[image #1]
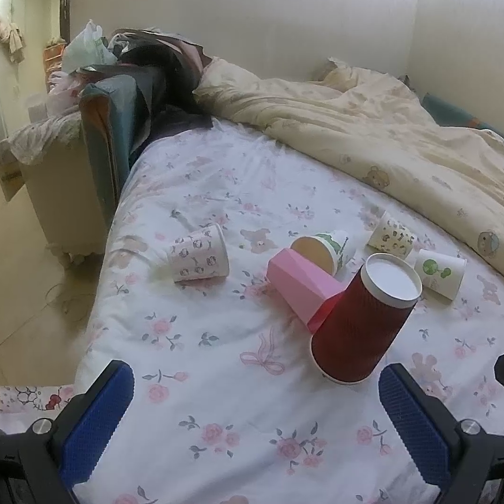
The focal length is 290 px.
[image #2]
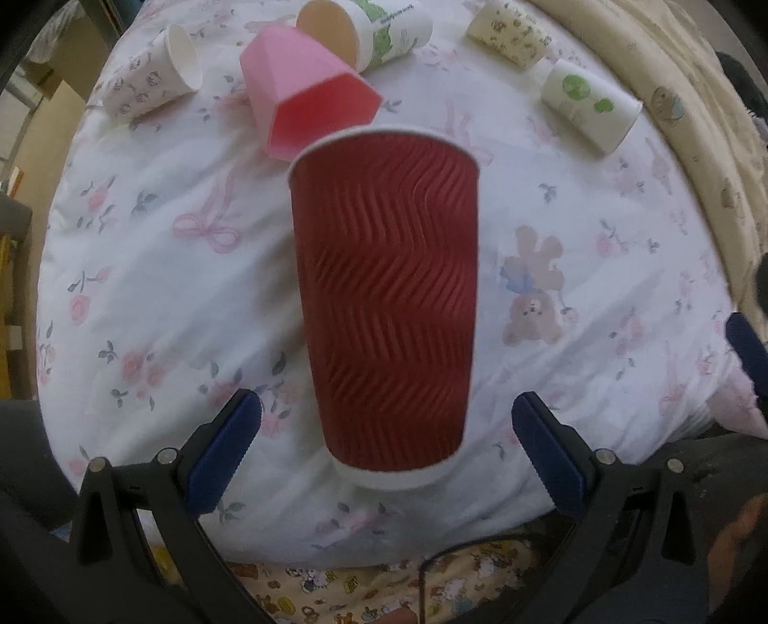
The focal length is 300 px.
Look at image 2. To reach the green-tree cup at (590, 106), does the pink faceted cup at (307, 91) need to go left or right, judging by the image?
right
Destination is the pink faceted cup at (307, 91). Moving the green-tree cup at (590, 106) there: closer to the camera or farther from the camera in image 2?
closer
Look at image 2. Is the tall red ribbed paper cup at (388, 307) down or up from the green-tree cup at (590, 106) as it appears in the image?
down
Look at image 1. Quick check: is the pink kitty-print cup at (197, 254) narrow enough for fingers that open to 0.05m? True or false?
false
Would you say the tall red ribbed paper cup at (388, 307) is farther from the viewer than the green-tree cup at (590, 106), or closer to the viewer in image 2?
closer
